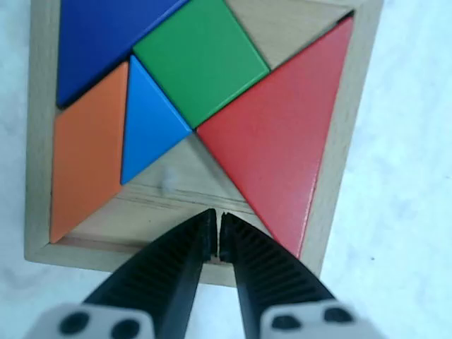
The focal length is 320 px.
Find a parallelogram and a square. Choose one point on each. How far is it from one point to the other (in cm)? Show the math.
Parallelogram: pixel (88, 145), depth ≈ 12.9 cm
Square: pixel (201, 59), depth ≈ 12.4 cm
Difference across the image ≈ 5.6 cm
Depth difference = 12.9 - 12.4 = 0.5 cm
Total distance = sqrt(difference across the image^2 + depth difference^2) = sqrt(5.6^2 + 0.5^2) = 5.6 cm
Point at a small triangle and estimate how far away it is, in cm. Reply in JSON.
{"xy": [150, 123], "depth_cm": 12.8}
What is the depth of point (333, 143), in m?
0.135
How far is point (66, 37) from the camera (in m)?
0.119
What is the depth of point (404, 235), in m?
0.145
